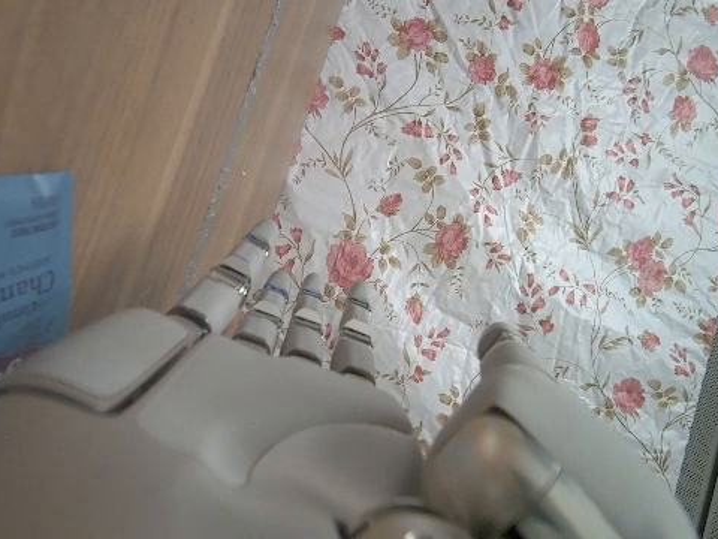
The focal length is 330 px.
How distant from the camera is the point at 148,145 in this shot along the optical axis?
0.519ft

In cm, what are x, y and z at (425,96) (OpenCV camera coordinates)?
(11.0, -27.2, 58.8)

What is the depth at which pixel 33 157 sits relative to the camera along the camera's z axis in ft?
0.331

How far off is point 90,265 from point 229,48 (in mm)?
153

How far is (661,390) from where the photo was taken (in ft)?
2.057

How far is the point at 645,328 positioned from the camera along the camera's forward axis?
0.629 meters

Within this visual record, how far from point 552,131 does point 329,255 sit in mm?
443

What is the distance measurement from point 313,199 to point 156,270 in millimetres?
360

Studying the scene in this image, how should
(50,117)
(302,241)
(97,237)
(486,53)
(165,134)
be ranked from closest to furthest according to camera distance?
(50,117), (97,237), (165,134), (302,241), (486,53)

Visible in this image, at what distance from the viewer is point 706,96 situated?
2.203ft

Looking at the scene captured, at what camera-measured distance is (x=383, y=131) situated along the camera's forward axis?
1.876 ft

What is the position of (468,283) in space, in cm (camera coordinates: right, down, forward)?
(18.3, 2.3, 58.2)

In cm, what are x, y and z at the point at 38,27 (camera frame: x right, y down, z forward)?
(-9.4, -6.5, 9.2)

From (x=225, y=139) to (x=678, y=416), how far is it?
2.750 ft

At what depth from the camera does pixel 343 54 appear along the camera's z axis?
0.564 metres

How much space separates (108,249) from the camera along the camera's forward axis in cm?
15.1

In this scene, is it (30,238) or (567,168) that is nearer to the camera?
(30,238)

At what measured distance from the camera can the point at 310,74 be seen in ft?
1.536

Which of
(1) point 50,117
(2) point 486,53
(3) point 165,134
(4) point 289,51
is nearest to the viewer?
(1) point 50,117

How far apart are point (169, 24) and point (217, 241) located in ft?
0.586

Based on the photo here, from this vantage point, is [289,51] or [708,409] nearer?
[289,51]

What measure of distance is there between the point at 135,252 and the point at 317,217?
37.7cm

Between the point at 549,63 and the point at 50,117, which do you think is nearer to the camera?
the point at 50,117
